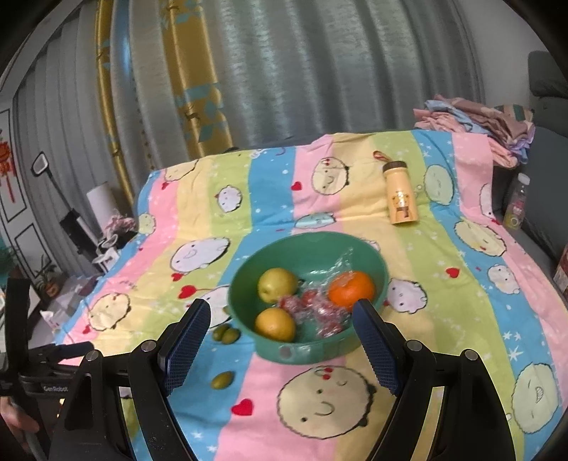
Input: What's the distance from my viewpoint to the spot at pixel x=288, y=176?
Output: 539 millimetres
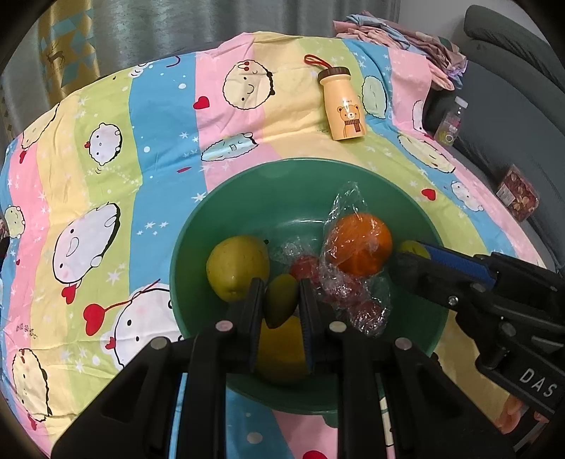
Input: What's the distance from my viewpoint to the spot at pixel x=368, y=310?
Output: 156 millimetres
